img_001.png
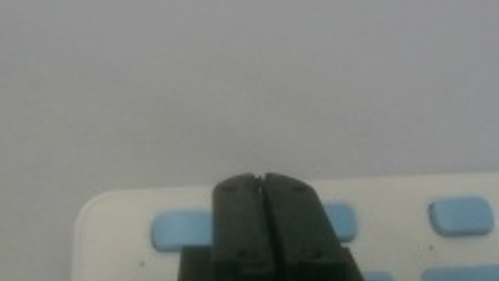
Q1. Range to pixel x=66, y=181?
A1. 189 mm

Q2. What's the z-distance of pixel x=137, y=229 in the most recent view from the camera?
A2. 150 mm

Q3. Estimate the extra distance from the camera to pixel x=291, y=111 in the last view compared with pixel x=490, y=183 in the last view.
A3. 46 mm

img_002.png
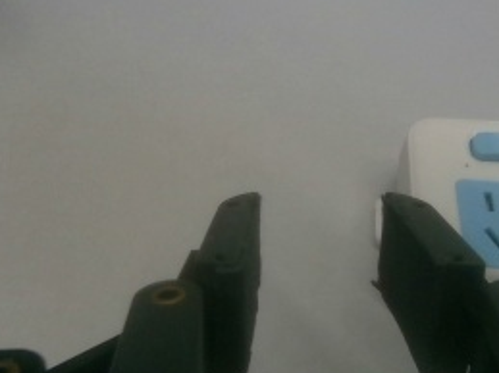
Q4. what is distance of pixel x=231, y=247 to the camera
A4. 80 mm

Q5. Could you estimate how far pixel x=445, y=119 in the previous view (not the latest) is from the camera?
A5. 219 mm

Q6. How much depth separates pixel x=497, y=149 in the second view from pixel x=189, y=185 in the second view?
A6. 45 mm

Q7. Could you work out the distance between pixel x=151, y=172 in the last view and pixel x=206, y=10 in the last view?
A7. 130 mm

